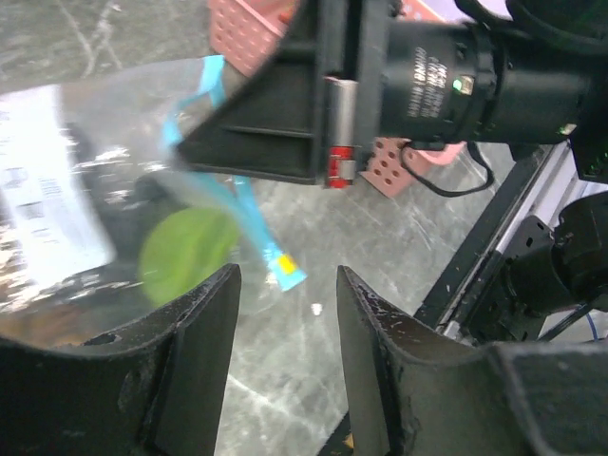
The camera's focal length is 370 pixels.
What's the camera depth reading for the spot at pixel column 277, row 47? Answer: About 16.8 centimeters
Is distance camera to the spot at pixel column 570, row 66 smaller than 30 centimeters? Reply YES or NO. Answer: YES
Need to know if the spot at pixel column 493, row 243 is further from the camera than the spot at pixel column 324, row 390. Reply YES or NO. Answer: YES
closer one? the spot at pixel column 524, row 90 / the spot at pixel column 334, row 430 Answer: The spot at pixel column 524, row 90
